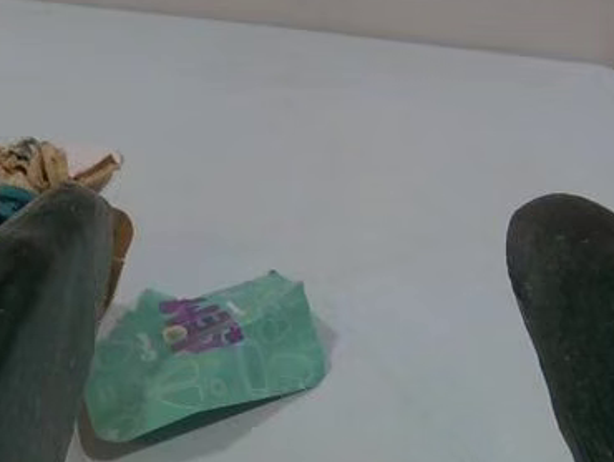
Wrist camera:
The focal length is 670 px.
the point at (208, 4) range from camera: 77.8 cm
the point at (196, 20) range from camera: 76.8 cm
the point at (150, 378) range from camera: 21.2 cm
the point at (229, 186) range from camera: 35.4 cm
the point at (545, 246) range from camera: 9.4 cm
